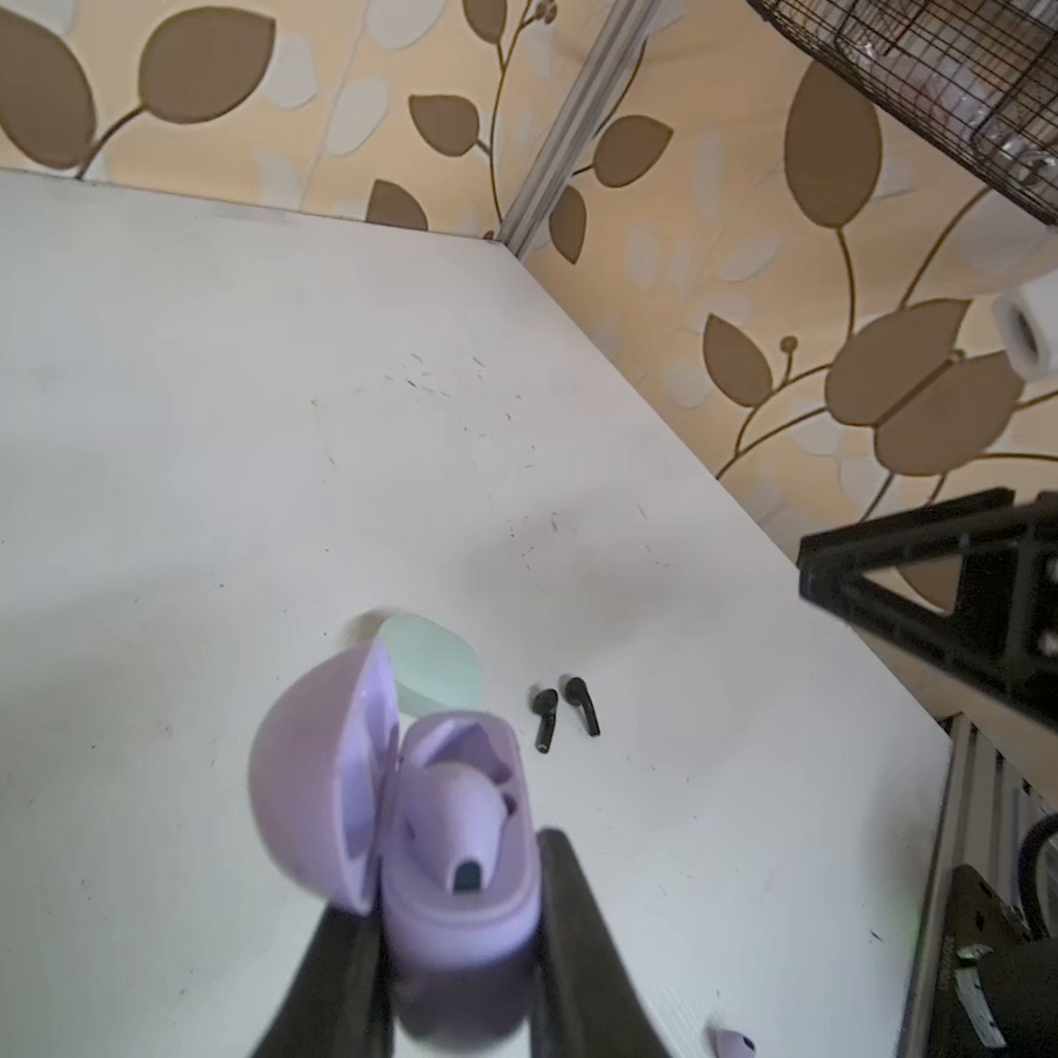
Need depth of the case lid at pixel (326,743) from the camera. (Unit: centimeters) 7.6 cm
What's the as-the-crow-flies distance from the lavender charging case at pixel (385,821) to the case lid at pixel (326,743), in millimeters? 13 mm
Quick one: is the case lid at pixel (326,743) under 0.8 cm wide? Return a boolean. false
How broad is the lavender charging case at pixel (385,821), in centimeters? 2.8 cm
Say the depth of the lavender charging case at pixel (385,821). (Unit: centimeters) 7.8 cm
